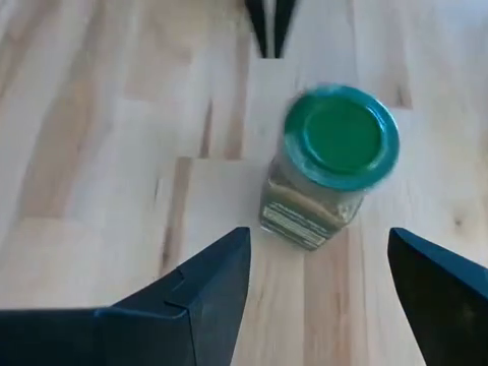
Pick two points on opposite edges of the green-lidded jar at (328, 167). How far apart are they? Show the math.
Physical span ~ 3.6 cm
Edge pixels: (279, 143), (370, 187)
Apparent span = sqrt((370 - 279)**2 + (187 - 143)**2) = 101 px
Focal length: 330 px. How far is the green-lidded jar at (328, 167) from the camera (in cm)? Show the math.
Distance from the camera = focal length * physical span / apparent span = 330 * 3.6 / 101 = 11.8 cm
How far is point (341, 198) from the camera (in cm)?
11.8
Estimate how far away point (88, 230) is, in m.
0.20
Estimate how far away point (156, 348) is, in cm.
4.7
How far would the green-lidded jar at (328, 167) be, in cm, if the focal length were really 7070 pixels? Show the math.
Distance from the camera = focal length * physical span / apparent span = 7070 * 3.6 / 101 = 252.0 cm
